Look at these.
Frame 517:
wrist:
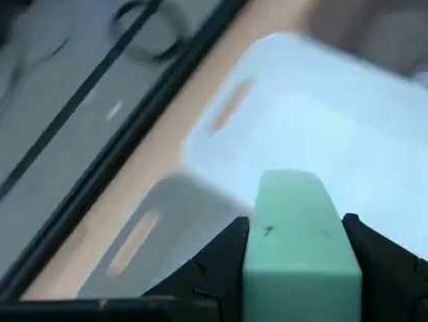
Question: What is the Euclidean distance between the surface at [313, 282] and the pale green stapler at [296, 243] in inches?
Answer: 0.5 inches

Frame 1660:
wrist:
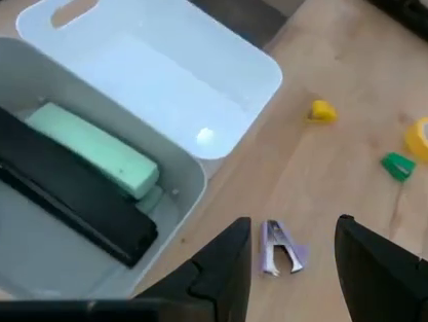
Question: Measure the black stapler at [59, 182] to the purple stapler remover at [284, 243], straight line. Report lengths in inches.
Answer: 7.6 inches

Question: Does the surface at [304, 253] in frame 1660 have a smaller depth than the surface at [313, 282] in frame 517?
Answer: no

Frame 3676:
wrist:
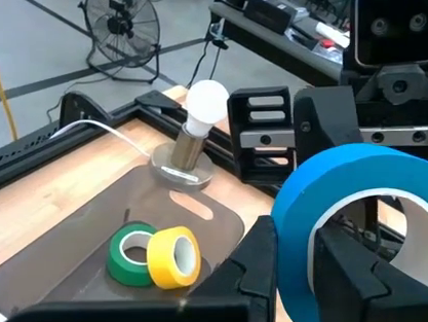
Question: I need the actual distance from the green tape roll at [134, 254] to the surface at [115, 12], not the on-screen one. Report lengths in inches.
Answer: 88.7 inches

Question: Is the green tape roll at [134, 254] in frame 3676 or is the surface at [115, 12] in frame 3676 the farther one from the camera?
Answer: the surface at [115, 12] in frame 3676

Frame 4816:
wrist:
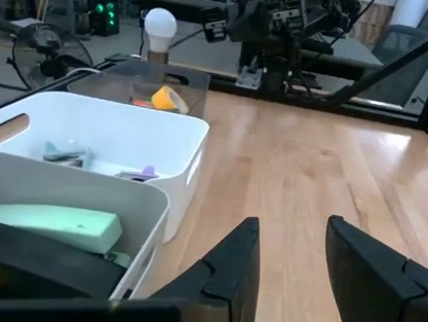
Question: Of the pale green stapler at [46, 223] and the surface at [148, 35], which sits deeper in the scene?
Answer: the surface at [148, 35]

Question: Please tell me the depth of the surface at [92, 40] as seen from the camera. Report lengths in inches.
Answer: 164.1 inches

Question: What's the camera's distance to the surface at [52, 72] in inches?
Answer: 97.7 inches

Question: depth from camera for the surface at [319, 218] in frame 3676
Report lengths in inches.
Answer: 3.6 inches

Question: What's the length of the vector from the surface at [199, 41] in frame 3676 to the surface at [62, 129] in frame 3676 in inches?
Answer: 121.3 inches

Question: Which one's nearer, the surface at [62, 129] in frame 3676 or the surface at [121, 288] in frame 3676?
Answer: the surface at [121, 288] in frame 3676

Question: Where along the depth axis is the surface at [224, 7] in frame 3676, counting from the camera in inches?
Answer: 32.1 inches

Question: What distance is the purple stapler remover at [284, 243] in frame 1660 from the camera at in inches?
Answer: 11.9 inches

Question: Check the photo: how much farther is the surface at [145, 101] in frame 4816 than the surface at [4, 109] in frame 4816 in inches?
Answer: 8.2 inches

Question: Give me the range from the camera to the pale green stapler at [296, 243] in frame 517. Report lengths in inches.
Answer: 3.2 inches

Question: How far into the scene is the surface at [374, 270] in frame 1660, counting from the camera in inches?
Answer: 2.8 inches

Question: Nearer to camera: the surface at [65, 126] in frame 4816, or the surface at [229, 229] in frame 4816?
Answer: the surface at [229, 229] in frame 4816

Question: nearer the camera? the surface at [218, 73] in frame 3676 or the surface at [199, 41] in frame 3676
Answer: the surface at [218, 73] in frame 3676

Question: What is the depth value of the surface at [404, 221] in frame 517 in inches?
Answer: 10.0 inches

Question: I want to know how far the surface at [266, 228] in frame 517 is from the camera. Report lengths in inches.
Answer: 3.6 inches

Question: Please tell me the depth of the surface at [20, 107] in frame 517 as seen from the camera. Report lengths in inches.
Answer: 66.7 inches

